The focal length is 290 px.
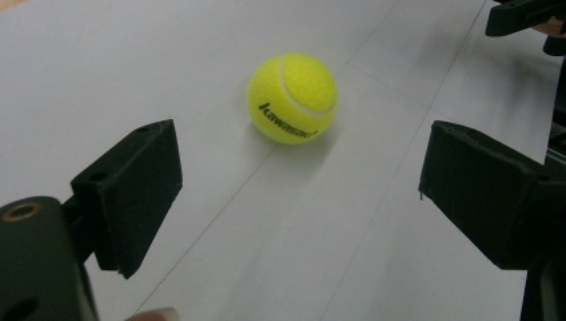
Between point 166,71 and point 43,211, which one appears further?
point 166,71

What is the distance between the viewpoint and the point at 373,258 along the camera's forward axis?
197 mm

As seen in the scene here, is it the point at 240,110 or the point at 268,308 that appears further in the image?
the point at 240,110

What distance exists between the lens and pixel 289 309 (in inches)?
6.89

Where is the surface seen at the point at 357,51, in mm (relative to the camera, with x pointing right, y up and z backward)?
(80, 117, -311)

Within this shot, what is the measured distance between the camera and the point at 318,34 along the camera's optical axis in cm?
31.8

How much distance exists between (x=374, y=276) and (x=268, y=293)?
0.232 feet

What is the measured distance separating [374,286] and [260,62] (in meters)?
0.218

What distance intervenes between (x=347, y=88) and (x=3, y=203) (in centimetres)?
27.7

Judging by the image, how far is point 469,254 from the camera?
207 mm

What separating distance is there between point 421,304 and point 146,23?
342mm

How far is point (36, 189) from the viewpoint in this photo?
19.2 centimetres

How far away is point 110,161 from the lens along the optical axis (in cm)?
7.3

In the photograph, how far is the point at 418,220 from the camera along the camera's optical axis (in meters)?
0.217

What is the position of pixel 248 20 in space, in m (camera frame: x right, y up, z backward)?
(-0.037, 0.153, -0.315)

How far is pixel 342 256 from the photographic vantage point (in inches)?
7.72
